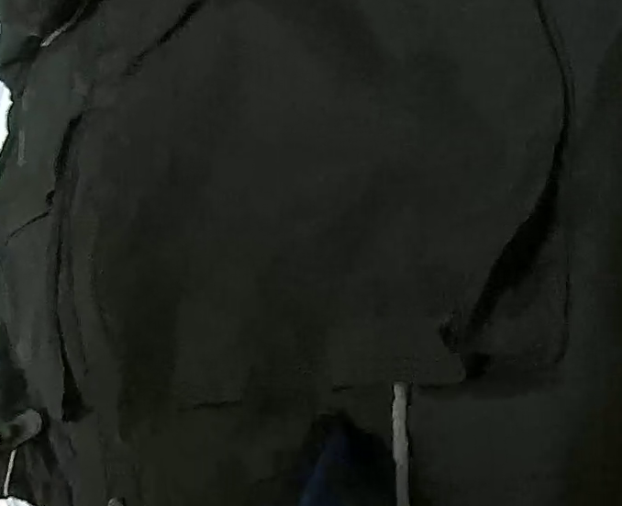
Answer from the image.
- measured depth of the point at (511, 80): 4.8 inches
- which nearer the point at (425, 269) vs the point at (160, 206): the point at (425, 269)
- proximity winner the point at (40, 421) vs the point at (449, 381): the point at (449, 381)
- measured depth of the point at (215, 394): 7.3 inches
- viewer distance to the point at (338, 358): 5.8 inches
